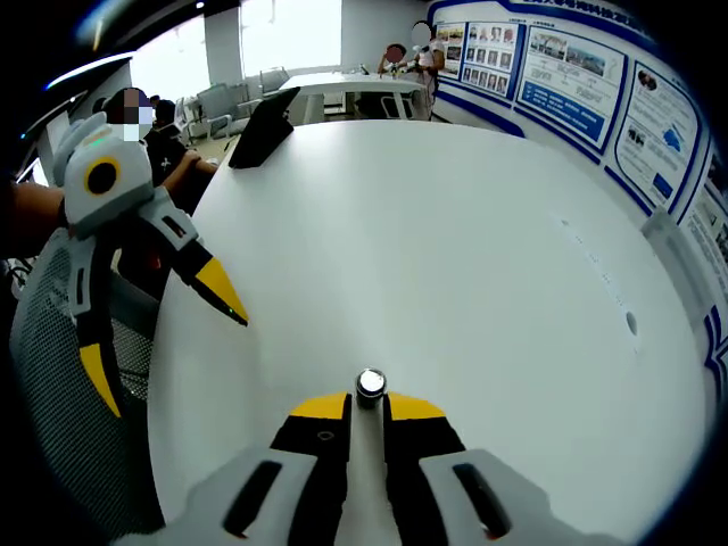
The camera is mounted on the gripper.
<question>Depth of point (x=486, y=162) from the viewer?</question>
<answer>0.418 meters.</answer>
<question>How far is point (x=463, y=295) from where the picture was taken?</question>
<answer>0.214 meters.</answer>
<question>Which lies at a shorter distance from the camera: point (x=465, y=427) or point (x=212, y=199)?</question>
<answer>Point (x=465, y=427).</answer>
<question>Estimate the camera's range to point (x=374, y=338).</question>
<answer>0.186 meters.</answer>
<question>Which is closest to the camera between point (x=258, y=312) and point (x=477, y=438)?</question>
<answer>Point (x=477, y=438).</answer>
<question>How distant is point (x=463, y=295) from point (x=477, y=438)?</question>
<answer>0.129 meters.</answer>
